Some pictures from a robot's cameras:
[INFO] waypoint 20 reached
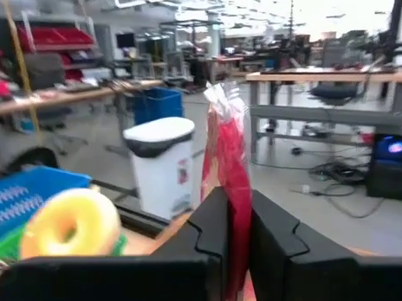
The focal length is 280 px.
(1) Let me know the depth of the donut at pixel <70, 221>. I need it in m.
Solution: 0.24 metres
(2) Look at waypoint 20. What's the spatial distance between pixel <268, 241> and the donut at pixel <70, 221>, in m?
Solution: 0.22 metres
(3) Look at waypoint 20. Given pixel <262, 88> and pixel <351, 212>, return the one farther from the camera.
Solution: pixel <262, 88>
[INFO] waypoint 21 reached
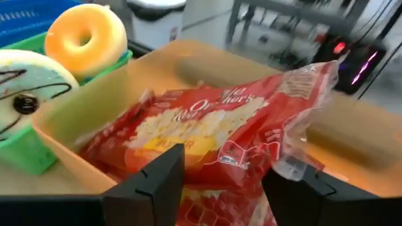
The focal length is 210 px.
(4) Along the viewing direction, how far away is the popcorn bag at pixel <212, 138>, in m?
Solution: 0.11 metres
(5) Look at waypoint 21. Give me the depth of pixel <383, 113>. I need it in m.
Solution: 0.19 metres
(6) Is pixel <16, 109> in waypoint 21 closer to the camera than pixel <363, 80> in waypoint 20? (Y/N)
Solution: Y
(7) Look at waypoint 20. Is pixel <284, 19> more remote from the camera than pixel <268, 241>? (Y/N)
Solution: Y
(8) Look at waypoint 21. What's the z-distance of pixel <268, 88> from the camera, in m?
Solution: 0.12 metres
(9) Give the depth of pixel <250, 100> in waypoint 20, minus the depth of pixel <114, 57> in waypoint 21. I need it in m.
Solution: 2.36 metres
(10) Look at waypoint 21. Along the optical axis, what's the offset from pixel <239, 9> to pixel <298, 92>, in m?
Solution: -2.30 metres
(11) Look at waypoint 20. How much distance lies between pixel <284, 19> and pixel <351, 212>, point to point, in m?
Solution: 3.98 metres
